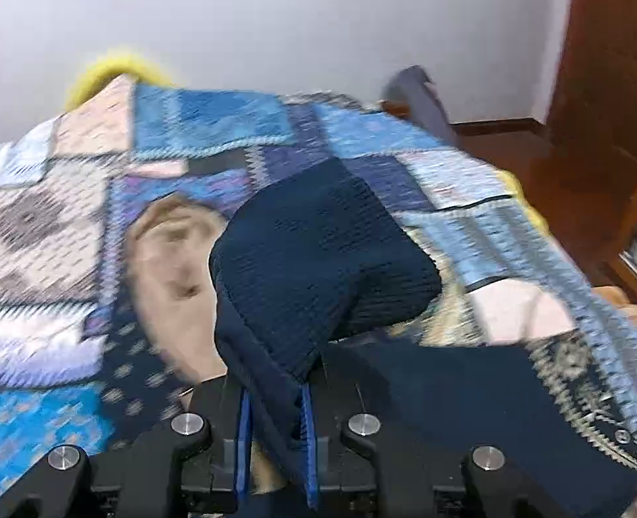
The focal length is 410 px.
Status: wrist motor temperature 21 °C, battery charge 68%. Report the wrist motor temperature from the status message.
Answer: The wrist motor temperature is 21 °C.
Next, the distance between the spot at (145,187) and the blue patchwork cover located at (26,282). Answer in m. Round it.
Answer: Best guess: 0.21 metres.
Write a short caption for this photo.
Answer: Gripper lifting navy fabric over a patchwork quilt
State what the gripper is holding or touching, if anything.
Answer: The gripper is holding a piece of dark navy textured fabric.
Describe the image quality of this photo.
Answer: The image is somewhat soft and smeared, with fine detail lost in places, though the scene is evenly lit.
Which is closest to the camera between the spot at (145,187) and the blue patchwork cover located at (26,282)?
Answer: The blue patchwork cover located at (26,282) sits closer.
